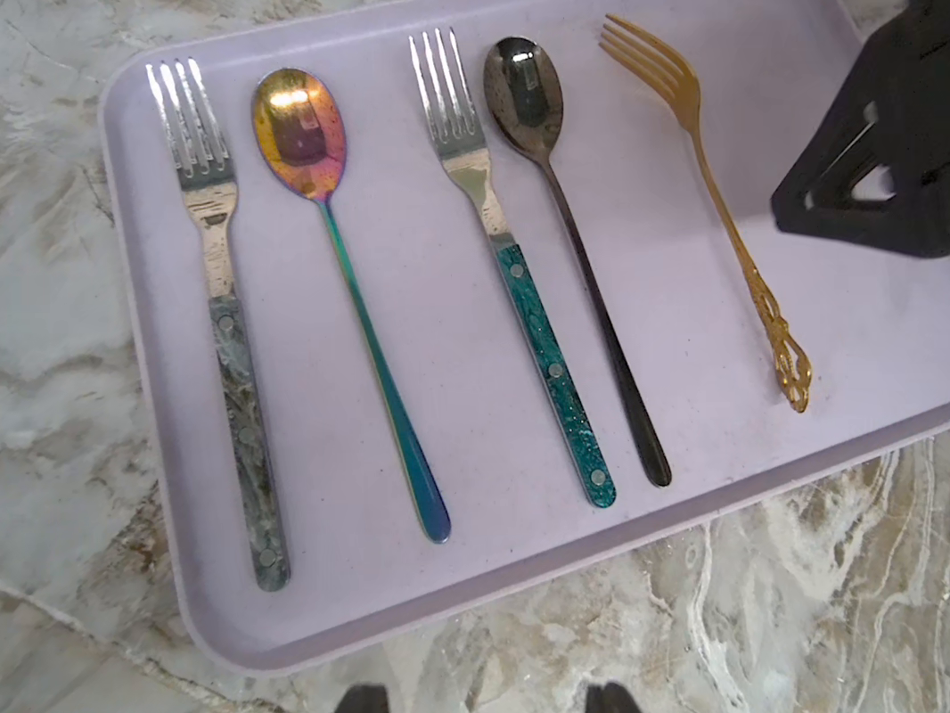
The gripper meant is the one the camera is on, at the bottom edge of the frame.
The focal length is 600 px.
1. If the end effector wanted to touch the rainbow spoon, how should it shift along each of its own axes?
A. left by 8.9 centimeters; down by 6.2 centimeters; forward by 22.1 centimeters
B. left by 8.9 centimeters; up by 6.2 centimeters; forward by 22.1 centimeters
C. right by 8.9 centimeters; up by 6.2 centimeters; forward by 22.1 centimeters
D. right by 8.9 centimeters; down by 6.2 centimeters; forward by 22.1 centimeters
B. left by 8.9 centimeters; up by 6.2 centimeters; forward by 22.1 centimeters
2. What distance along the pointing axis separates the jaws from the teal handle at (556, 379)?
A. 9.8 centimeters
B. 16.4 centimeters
B. 16.4 centimeters
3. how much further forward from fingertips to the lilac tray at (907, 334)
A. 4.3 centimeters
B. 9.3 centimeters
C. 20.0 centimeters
C. 20.0 centimeters
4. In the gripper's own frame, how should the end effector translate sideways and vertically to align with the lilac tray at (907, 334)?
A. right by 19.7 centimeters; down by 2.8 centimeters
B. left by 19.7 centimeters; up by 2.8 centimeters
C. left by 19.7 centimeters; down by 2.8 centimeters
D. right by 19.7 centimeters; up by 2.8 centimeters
A. right by 19.7 centimeters; down by 2.8 centimeters
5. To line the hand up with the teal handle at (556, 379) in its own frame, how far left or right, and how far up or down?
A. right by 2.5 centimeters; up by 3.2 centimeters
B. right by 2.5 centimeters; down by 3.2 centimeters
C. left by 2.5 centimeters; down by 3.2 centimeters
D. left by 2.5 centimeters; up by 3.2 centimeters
B. right by 2.5 centimeters; down by 3.2 centimeters
